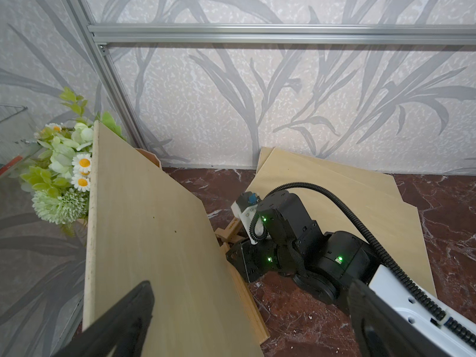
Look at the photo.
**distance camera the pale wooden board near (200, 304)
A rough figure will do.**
24 cm.

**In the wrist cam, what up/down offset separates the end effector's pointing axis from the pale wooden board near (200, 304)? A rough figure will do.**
15 cm down.

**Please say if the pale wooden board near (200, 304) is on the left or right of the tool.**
Left.

